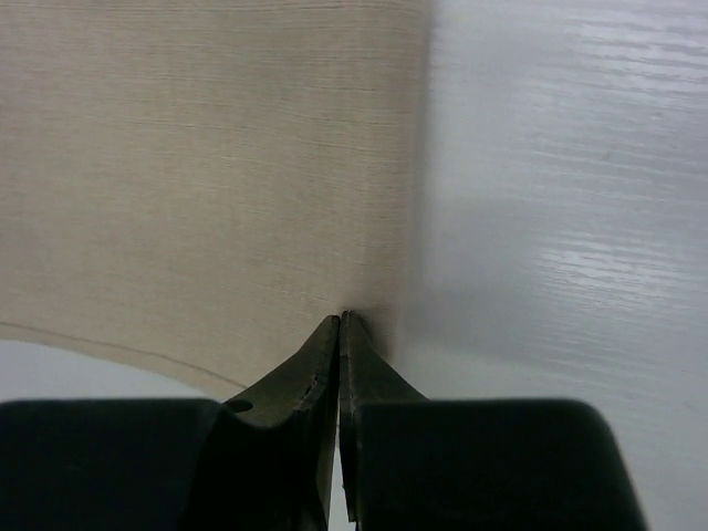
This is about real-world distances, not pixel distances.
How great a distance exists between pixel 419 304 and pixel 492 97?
0.233ft

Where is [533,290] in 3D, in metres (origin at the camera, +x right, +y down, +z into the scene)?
(0.059, 0.007, 0.145)

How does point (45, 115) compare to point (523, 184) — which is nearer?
point (523, 184)

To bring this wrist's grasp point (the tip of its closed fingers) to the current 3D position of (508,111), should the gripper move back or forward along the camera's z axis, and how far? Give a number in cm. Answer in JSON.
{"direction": "back", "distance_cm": 2.3}

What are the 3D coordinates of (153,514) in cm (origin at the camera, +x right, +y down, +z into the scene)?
(-1.4, 1.7, 2.9)

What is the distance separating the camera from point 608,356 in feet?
0.485

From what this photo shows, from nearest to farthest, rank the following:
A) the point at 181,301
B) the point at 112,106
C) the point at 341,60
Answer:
1. the point at 341,60
2. the point at 112,106
3. the point at 181,301

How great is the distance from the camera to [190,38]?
0.137 meters

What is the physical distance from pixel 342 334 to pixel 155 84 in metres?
0.106

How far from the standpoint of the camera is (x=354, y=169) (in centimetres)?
14.1

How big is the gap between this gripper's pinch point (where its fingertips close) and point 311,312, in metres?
0.020

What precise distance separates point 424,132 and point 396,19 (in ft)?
0.105

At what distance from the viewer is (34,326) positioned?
210 millimetres

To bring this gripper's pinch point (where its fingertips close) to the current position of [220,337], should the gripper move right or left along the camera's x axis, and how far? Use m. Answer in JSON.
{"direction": "left", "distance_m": 0.051}

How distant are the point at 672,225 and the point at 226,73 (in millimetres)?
144

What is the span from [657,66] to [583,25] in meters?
0.022

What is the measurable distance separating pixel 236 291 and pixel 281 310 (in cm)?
2.0

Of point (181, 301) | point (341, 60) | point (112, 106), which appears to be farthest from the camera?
point (181, 301)

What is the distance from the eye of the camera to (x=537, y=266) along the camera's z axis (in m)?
0.142

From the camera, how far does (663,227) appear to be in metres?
0.129

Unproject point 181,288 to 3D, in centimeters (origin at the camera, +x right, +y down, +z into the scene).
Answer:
(-7.1, 0.8, 17.7)

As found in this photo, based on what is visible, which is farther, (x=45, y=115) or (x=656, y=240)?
(x=45, y=115)

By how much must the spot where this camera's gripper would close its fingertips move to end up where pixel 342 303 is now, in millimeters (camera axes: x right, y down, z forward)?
(0, -6, 11)

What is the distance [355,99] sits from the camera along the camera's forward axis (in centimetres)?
13.3

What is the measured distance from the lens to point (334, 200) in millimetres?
147

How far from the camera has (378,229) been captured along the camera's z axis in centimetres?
14.7
